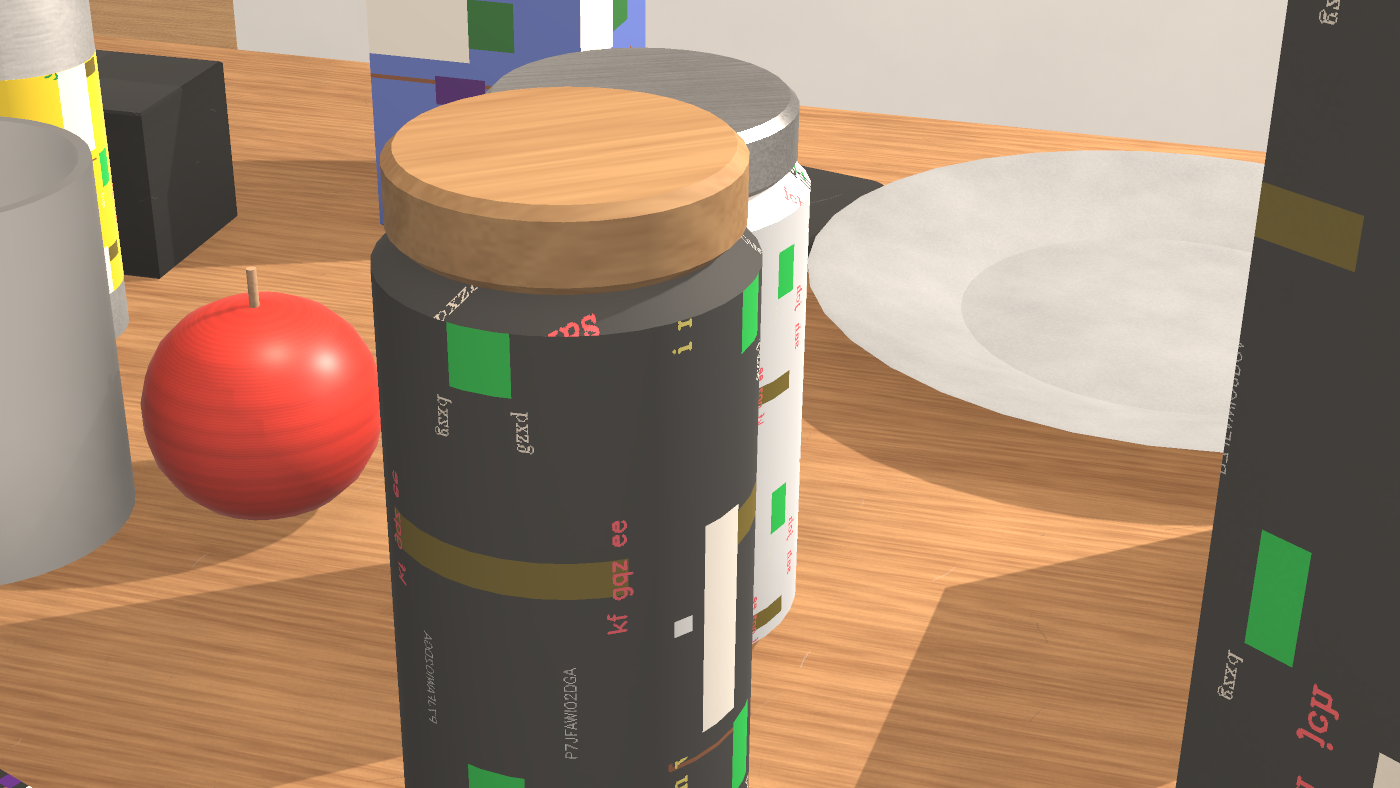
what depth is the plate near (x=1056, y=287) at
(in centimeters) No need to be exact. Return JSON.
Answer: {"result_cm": 66}
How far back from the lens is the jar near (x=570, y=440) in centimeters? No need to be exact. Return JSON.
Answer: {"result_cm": 33}
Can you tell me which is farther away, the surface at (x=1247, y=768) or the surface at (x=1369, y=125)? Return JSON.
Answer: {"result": "surface at (x=1247, y=768)"}
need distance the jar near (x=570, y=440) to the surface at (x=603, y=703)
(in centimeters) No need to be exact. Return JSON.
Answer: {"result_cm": 5}
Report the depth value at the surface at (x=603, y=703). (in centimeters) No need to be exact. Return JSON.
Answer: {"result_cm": 35}
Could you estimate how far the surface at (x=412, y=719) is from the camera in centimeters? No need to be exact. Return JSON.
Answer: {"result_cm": 37}
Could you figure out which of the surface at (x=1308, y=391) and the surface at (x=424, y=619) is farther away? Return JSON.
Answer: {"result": "surface at (x=424, y=619)"}
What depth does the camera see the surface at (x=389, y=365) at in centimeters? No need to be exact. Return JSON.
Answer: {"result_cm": 34}
